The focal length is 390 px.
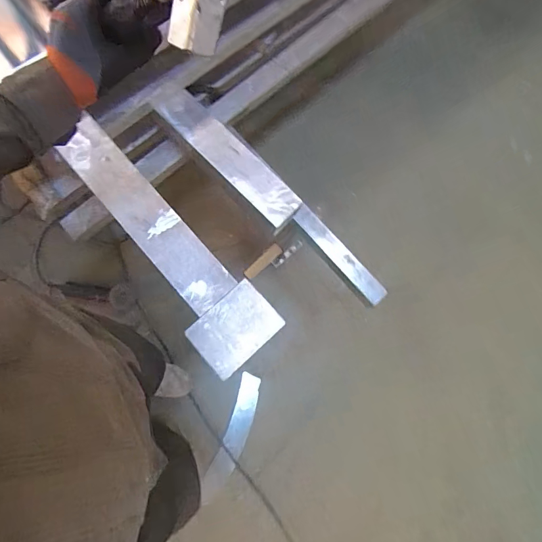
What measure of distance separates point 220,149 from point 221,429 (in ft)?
3.154

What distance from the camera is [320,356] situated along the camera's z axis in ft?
4.761

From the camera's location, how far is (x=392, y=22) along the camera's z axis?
1512mm

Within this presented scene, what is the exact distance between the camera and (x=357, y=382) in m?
1.433

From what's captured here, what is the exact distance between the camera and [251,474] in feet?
4.506

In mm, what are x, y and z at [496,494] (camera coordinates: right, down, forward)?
(745, 732, 1444)

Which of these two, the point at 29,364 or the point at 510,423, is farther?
the point at 510,423

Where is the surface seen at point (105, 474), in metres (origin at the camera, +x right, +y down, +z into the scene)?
(-0.130, 0.157, 0.319)

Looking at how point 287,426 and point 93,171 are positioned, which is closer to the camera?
point 93,171

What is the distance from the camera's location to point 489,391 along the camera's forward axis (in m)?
1.538

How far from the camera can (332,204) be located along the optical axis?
171.6cm

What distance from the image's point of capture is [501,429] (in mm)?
1491

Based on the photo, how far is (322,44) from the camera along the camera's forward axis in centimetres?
117.7

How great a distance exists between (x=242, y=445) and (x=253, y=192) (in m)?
0.898

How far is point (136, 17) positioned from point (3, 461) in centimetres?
38.7

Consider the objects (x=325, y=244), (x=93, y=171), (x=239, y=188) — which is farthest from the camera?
(x=325, y=244)

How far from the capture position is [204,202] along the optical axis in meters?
1.369

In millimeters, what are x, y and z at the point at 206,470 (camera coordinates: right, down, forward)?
(-218, 652, 1372)

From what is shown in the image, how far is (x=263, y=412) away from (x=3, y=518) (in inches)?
49.36

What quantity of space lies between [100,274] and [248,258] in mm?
555

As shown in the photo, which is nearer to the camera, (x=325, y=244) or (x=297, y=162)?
(x=325, y=244)

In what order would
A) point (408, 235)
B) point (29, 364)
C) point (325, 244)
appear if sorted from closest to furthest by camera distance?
point (29, 364), point (325, 244), point (408, 235)

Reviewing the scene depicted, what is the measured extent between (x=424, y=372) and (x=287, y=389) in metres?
0.504
